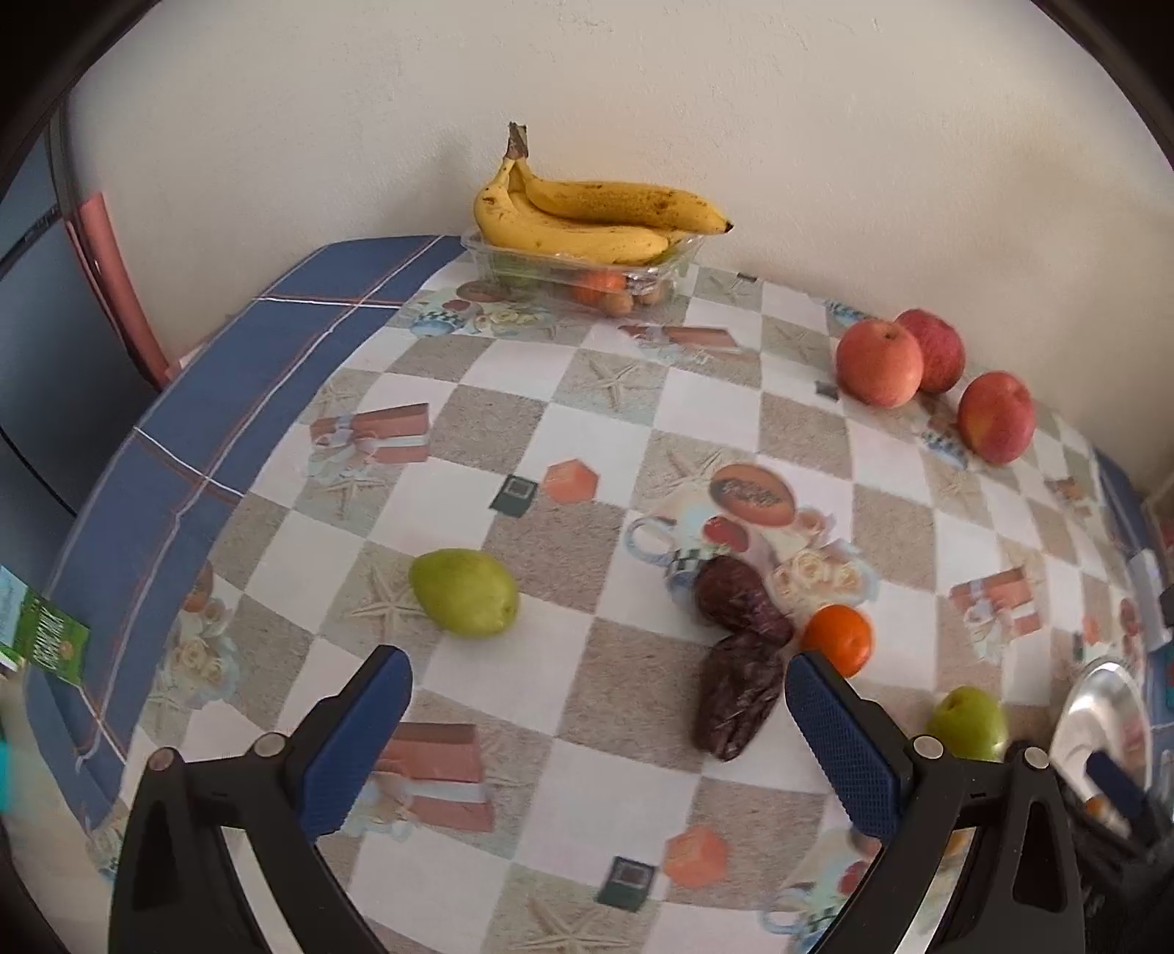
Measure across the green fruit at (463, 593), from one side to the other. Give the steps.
Real size ≈ 3.6 cm
Edge pixels: (463, 549), (463, 635)
Size in pixels = 635 - 549 = 86 px
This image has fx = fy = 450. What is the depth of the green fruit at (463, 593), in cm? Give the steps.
Depth = focal length · real size / size in pixels = 450 · 3.6 / 86 = 18.8 cm
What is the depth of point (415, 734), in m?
0.17
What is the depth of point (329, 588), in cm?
20.4
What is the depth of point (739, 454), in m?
0.25
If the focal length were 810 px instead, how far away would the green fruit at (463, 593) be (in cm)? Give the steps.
Depth = focal length · real size / size in pixels = 810 · 3.6 / 86 = 33.9 cm
